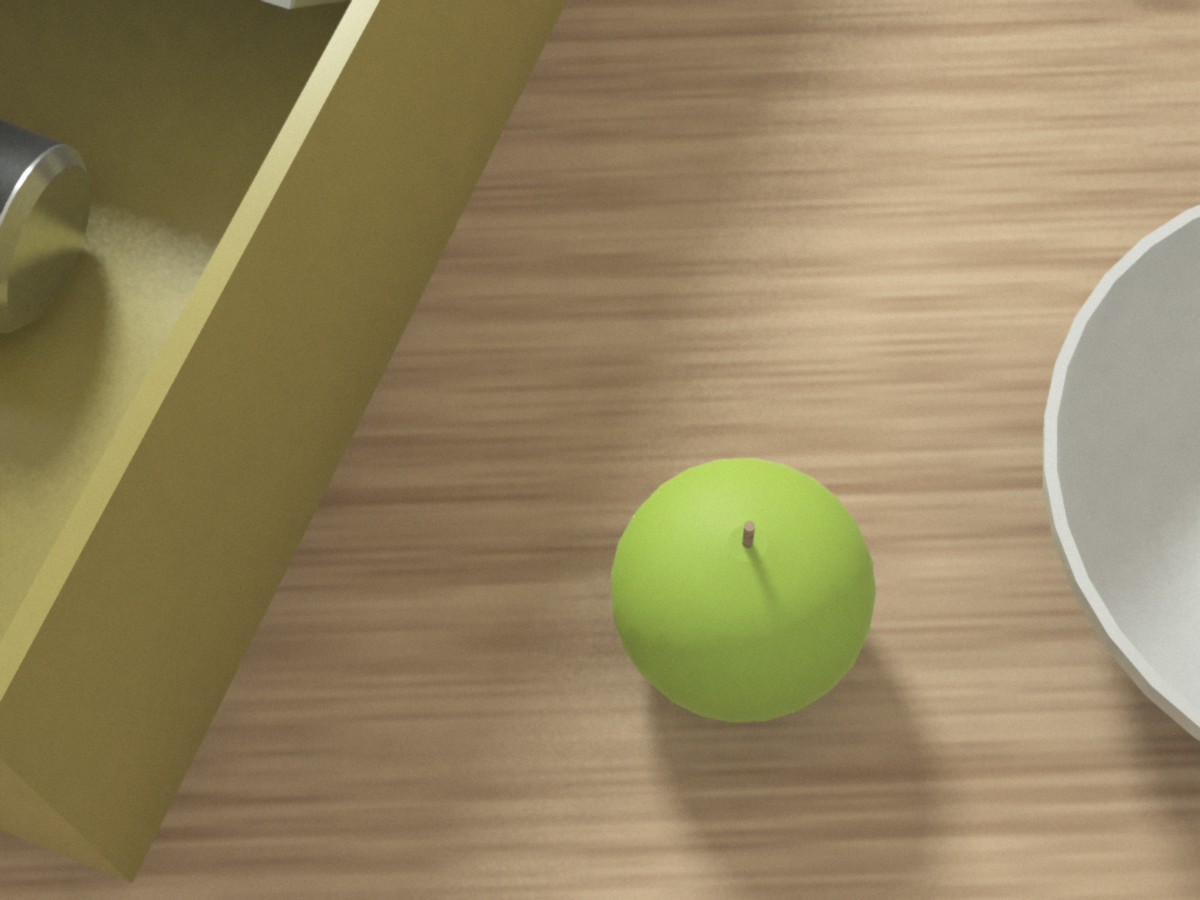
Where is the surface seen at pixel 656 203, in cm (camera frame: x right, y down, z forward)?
(1.6, -7.0, 55.8)

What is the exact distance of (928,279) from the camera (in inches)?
21.48

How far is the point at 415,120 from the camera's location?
19.40 inches

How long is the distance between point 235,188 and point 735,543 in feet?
0.65

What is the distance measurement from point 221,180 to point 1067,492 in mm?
251

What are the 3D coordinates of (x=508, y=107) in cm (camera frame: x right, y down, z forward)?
(-2.6, -9.8, 56.7)

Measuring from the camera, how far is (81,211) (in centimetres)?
53.6

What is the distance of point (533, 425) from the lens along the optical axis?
53.0 cm

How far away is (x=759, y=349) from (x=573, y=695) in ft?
0.36

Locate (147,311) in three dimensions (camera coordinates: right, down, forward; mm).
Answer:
(-125, -38, 544)

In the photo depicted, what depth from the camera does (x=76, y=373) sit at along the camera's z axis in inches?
21.11

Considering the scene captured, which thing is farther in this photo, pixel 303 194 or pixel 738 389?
pixel 738 389

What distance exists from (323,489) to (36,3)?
0.19m

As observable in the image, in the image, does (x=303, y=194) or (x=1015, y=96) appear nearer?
(x=303, y=194)

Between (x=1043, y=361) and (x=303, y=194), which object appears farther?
(x=1043, y=361)

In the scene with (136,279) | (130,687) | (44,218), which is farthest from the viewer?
(136,279)

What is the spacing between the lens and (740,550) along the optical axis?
1.475 feet

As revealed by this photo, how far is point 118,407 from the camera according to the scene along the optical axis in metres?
0.53

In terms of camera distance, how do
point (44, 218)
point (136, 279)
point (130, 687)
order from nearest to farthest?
point (130, 687) < point (44, 218) < point (136, 279)

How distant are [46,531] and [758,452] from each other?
0.19 m

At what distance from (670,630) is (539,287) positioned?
13.3 cm

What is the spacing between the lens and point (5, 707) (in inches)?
14.85

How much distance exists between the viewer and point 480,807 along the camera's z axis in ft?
1.59
